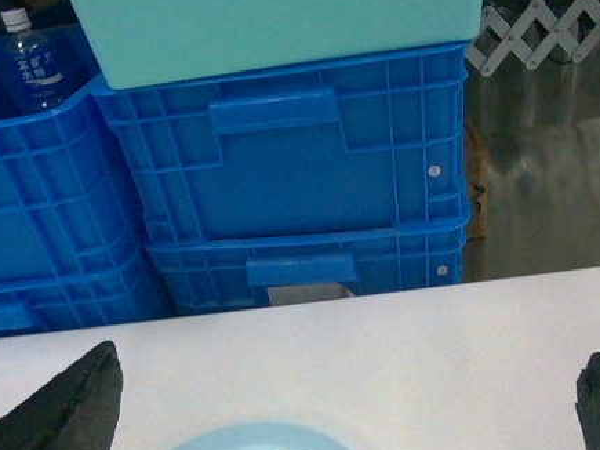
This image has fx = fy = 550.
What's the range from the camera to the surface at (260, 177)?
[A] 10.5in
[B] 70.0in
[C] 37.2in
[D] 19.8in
[D]
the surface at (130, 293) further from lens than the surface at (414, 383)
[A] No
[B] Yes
[B]
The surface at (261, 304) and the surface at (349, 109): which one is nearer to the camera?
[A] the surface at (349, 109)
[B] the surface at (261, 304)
[A]
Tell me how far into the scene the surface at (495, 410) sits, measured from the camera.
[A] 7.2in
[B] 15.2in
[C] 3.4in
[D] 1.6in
[B]
